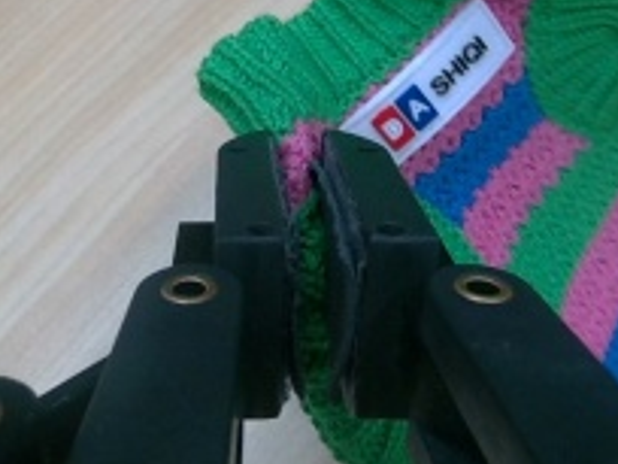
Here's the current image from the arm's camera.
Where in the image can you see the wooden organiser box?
No wooden organiser box in this image.
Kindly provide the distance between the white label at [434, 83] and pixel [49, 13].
17.1 centimeters.
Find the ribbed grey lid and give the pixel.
Not in this picture.
